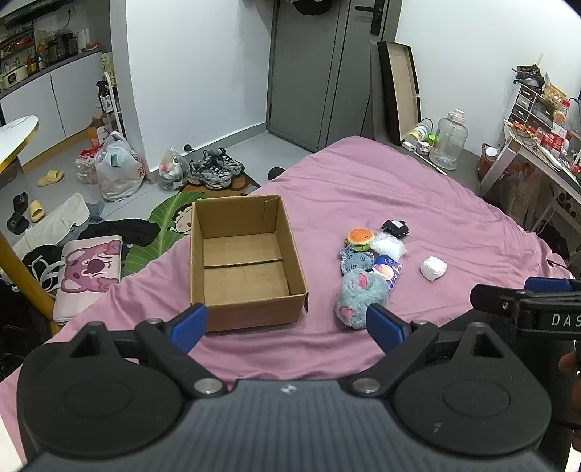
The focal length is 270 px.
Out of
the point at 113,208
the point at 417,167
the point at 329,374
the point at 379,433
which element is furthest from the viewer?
the point at 113,208

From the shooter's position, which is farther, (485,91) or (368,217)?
(485,91)

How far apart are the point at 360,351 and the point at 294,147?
1.515 metres

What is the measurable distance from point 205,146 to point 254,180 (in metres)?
0.402

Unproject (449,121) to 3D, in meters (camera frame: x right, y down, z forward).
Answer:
(0.560, -0.420, 0.750)

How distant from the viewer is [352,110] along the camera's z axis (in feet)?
4.322

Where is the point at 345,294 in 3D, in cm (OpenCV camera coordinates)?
(8.3, 7.4, 38.1)

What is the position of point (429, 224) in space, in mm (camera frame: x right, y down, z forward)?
(329, -42, 570)

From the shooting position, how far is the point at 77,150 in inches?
60.44

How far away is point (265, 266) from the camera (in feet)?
1.538

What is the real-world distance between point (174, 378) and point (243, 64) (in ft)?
5.459

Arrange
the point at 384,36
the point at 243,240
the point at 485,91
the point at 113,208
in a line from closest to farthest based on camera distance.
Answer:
the point at 243,240
the point at 485,91
the point at 384,36
the point at 113,208

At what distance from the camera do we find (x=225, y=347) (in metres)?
0.374

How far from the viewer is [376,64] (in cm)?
75.6

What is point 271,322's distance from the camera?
1.250 ft

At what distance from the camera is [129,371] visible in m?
0.058

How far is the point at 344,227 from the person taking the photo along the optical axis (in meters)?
0.548

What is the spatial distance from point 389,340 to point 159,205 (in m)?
1.297

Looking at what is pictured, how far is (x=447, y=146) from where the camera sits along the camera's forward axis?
794mm

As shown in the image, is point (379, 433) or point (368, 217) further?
point (368, 217)

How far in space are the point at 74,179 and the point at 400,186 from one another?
1.810m

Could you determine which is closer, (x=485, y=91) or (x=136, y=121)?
(x=485, y=91)

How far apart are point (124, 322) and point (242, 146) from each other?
1.462 meters
